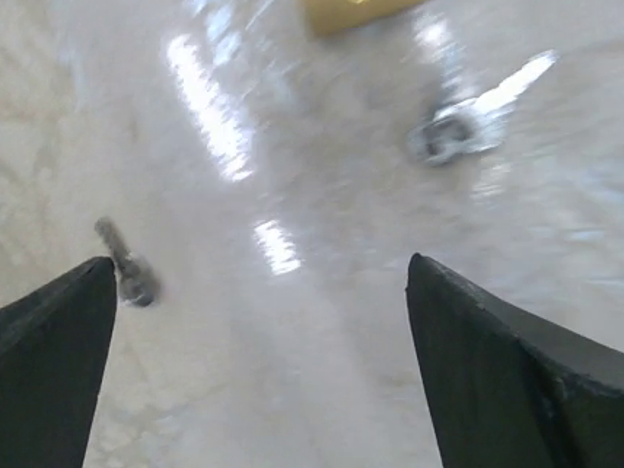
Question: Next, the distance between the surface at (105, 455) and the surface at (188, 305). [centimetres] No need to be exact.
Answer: Approximately 10 centimetres.

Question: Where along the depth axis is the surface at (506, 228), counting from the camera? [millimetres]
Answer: About 232 millimetres.

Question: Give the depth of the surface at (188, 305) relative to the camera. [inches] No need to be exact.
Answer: Roughly 10 inches.

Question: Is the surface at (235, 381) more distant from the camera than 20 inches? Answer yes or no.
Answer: No

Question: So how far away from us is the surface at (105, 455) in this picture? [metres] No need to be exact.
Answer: About 0.29 metres.

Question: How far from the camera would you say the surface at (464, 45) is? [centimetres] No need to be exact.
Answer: Estimated at 21 centimetres.

